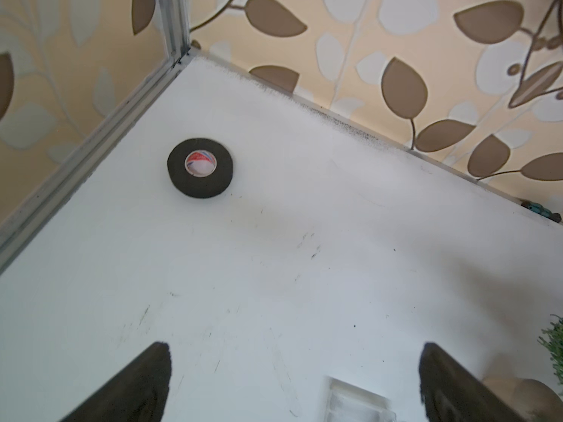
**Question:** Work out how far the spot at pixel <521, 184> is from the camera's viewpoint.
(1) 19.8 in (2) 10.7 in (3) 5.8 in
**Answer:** (1) 19.8 in

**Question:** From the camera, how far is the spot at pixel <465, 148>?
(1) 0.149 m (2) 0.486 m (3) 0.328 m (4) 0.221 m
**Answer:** (2) 0.486 m

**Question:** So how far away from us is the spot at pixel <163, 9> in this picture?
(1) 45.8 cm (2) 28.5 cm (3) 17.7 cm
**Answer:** (1) 45.8 cm

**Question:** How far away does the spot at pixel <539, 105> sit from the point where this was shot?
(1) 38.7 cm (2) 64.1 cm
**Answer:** (1) 38.7 cm

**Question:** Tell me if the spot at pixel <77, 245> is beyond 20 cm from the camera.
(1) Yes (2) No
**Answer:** (1) Yes

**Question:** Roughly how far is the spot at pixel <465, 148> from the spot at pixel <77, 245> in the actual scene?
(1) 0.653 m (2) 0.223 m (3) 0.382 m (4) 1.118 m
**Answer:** (1) 0.653 m

